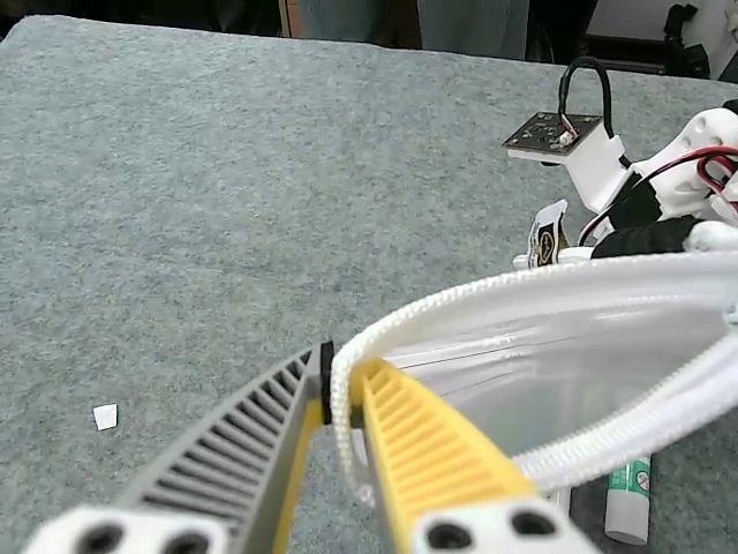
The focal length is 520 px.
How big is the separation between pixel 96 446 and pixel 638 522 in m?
0.30

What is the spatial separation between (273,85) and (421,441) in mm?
464

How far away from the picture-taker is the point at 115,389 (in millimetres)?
331

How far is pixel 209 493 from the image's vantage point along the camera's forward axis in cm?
8.4

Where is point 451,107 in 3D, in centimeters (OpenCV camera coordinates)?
(8.6, -14.9, 48.0)

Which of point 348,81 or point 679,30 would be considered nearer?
point 348,81

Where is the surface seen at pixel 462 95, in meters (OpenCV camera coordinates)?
(0.099, -0.164, 0.491)

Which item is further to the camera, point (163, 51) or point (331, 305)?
point (163, 51)

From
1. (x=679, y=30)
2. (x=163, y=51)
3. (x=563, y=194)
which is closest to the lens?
(x=563, y=194)

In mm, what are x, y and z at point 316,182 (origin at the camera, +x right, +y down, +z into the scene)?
(-33, -72, 429)

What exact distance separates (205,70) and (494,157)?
293 millimetres

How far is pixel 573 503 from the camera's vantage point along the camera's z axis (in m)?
0.29

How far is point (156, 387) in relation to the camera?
332 millimetres

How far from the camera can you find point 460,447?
0.09 m

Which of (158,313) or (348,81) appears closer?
(158,313)

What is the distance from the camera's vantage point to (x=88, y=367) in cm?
34.0

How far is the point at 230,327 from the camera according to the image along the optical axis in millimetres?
355

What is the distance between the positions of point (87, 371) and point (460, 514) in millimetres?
326

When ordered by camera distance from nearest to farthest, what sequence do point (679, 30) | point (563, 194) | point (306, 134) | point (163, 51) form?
point (563, 194), point (306, 134), point (163, 51), point (679, 30)

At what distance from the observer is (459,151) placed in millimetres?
447

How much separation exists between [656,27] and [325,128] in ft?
4.53

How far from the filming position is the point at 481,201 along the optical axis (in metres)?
0.41

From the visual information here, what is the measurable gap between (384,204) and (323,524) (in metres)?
0.23
